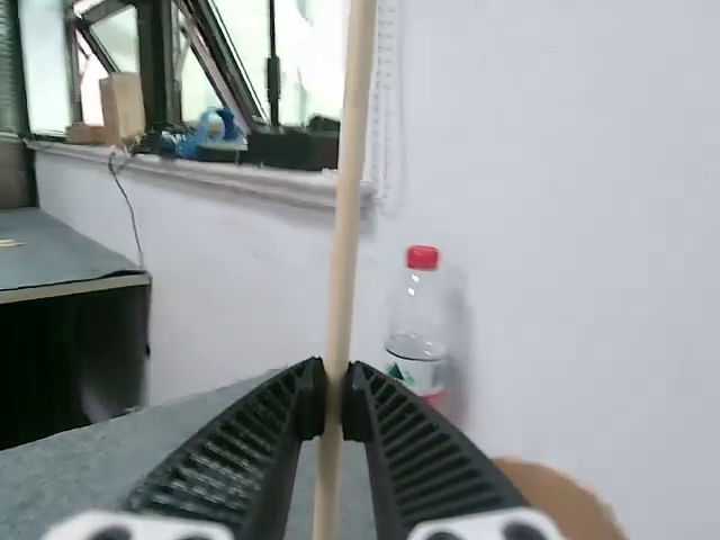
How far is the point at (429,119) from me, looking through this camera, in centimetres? Roughly 51.6 centimetres from the viewpoint.
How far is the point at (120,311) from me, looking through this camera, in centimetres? Roughly 128.6 centimetres from the viewpoint.
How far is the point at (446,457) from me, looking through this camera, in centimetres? Roughly 9.3 centimetres from the viewpoint.
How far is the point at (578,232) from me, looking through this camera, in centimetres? Roughly 41.8 centimetres from the viewpoint.
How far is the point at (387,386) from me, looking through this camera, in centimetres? Roughly 11.6 centimetres from the viewpoint.
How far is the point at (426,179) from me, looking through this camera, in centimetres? Roughly 52.8 centimetres from the viewpoint.
